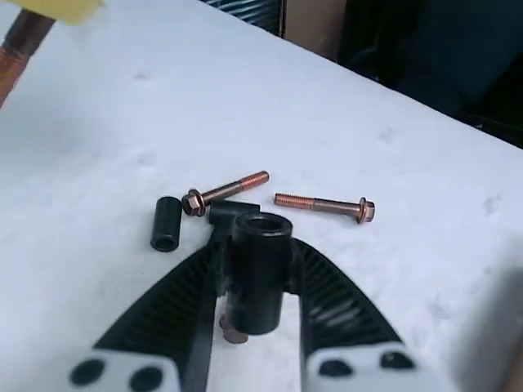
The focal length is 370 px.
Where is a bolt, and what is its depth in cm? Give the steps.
Pixel: (362, 210)
Edges: (288, 207), (375, 211)
Size in the image = sqrt((375 - 288)^2 + (211 - 207)^2) = 87 px
True size ≈ 5.8 cm
Depth = focal length * true size / size in the image = 370 * 5.8 / 87 = 24.7 cm
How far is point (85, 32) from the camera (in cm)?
38.6
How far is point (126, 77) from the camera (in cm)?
34.1
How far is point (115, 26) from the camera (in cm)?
40.3
